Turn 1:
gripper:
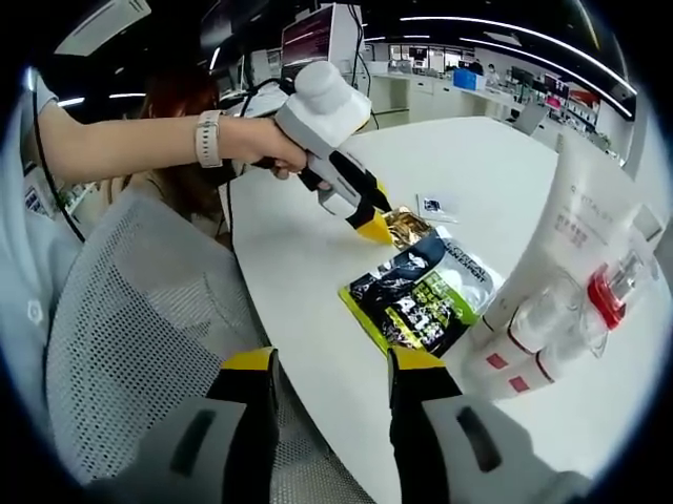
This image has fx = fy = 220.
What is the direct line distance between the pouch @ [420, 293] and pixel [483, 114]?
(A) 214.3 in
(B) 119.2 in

(B) 119.2 in

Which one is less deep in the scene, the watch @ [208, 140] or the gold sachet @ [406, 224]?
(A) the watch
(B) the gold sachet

(A) the watch

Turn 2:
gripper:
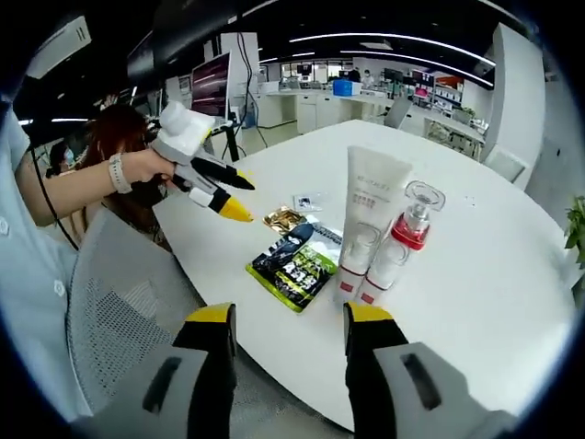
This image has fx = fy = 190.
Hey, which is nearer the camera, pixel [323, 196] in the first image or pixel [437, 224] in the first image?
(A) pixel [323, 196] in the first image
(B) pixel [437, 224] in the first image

(A) pixel [323, 196] in the first image

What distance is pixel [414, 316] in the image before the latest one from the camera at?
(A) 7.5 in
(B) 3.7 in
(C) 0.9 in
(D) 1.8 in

(A) 7.5 in

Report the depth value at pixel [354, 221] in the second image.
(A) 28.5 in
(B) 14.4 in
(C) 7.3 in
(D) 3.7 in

(C) 7.3 in

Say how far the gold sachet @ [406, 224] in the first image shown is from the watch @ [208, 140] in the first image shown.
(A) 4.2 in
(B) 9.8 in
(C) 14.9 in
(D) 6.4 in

(B) 9.8 in

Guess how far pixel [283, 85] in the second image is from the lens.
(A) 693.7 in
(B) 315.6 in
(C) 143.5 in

(C) 143.5 in

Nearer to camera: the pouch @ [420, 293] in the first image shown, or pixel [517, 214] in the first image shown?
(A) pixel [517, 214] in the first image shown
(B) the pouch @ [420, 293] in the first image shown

(B) the pouch @ [420, 293] in the first image shown

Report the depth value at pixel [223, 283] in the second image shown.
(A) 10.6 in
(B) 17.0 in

(A) 10.6 in

